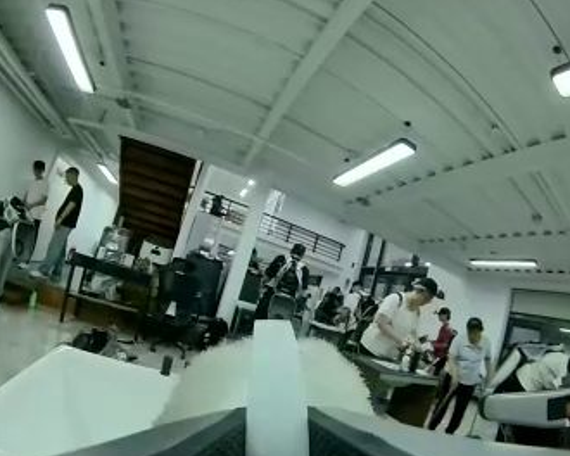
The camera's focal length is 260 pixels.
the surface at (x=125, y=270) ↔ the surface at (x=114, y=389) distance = 2.06m.
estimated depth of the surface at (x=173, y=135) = 3.46m.
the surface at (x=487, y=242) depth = 3.90m.
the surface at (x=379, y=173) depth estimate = 3.32m.
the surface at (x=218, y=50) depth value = 2.07m.
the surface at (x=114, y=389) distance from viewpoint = 0.80m.
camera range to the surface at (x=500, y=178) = 2.27m.
